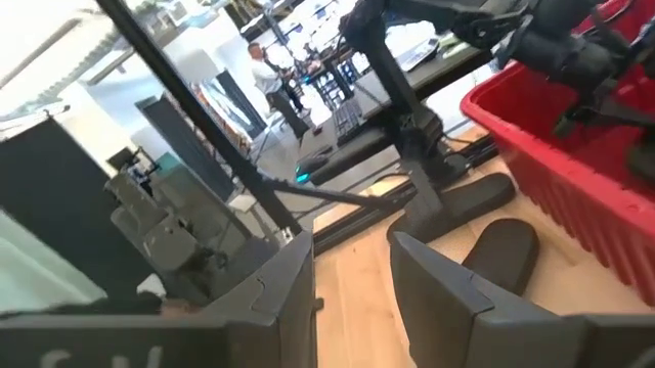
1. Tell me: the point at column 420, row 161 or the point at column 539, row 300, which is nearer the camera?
The point at column 539, row 300
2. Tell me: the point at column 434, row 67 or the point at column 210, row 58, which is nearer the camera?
The point at column 434, row 67
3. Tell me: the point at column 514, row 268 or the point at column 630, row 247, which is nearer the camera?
The point at column 630, row 247
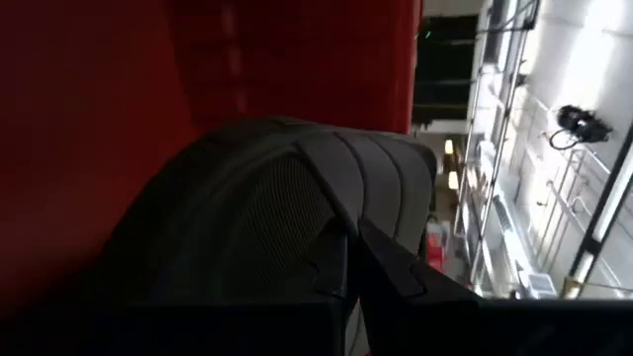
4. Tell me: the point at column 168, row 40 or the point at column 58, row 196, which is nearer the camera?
The point at column 58, row 196
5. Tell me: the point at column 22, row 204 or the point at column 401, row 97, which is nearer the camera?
The point at column 22, row 204
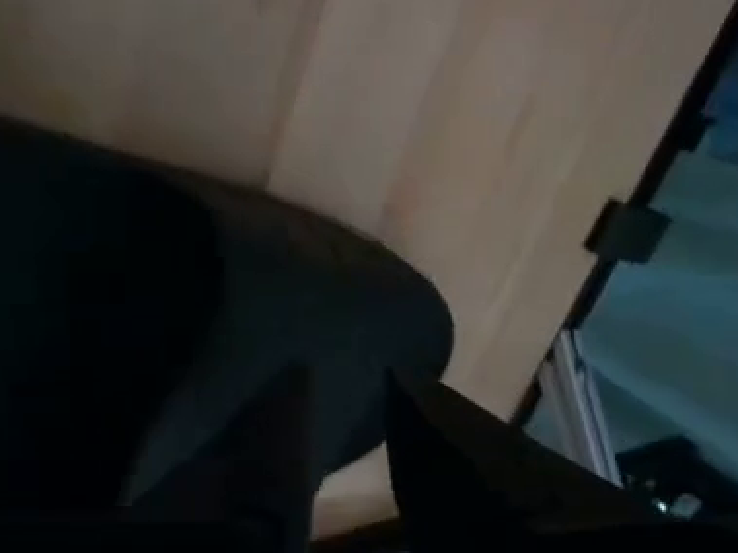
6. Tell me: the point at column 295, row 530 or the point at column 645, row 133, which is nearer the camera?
The point at column 295, row 530
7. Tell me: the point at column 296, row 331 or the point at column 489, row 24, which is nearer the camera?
The point at column 296, row 331
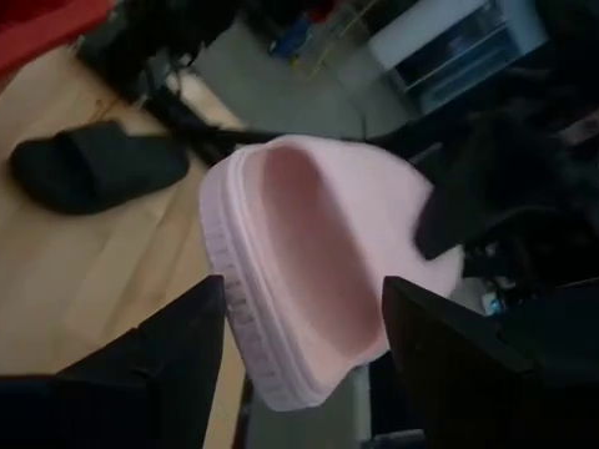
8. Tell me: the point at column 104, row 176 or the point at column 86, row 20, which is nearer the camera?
The point at column 86, row 20
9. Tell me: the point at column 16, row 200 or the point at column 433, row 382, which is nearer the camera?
The point at column 433, row 382
